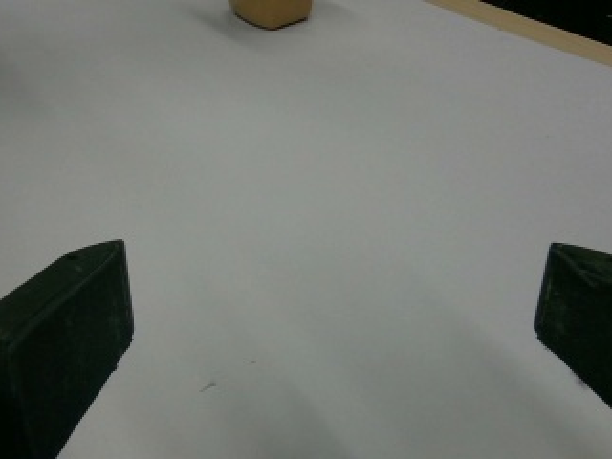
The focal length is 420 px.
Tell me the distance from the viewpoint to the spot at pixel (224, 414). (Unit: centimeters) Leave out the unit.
15.1

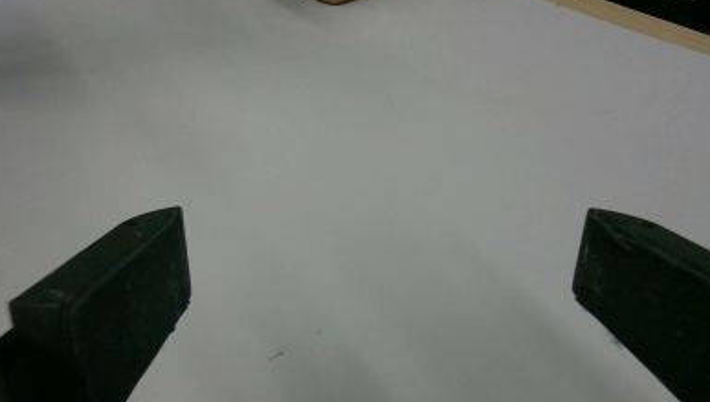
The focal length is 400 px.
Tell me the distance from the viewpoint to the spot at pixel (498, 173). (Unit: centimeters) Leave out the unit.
22.5

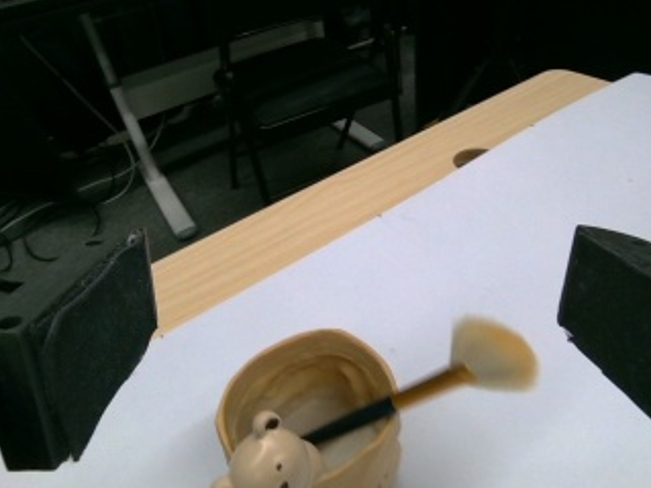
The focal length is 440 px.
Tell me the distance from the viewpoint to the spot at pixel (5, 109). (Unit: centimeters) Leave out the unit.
131.9

